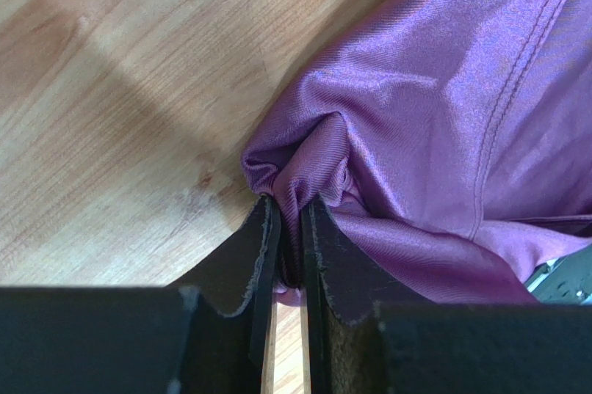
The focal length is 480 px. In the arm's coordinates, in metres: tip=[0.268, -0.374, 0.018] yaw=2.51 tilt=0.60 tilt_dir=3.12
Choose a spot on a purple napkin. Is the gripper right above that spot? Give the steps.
Purple napkin: at (452, 122)
Where the gripper would land: (279, 185)
Error right in the image ≈ 0.063 m
Error up in the image ≈ 0.012 m
Image right, in the arm's axes = (cos(yaw), sin(yaw)) = (cos(2.51), sin(2.51)) = (-0.807, 0.590)
Image up, in the arm's axes = (-sin(yaw), cos(yaw)) = (-0.590, -0.807)
Move = error right * image right + error up * image up = 0.063 * (-0.807, 0.590) + 0.012 * (-0.590, -0.807) = (-0.058, 0.027) m
Target = tip + move = (0.268, -0.374) + (-0.058, 0.027) = (0.210, -0.347) m
Distance to move = sqrt((-0.058)^2 + 0.027^2) = 0.064 m
Lined up (within 0.02 m)? 0.064 >= 0.02, so no
